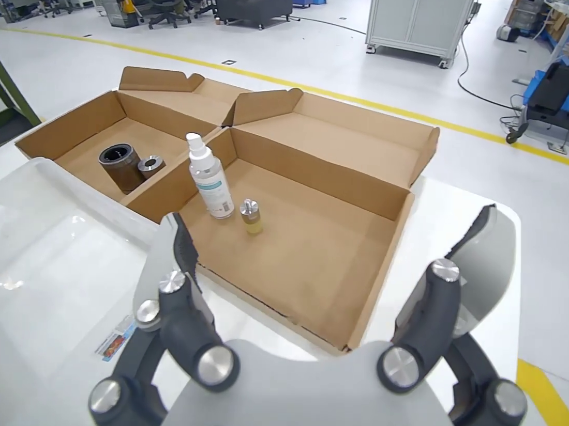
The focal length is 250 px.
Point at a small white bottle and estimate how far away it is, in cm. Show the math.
Pixel: (207, 171)
Opposite edges: (194, 179), (223, 170)
Apparent size = sqrt((223 - 194)^2 + (179 - 170)^2) = 30 px
True size ≈ 3.8 cm
Depth = focal length * true size / apparent size = 250 * 3.8 / 30 = 31.7 cm
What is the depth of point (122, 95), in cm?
51.3
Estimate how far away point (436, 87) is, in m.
1.949
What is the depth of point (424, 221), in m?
0.380
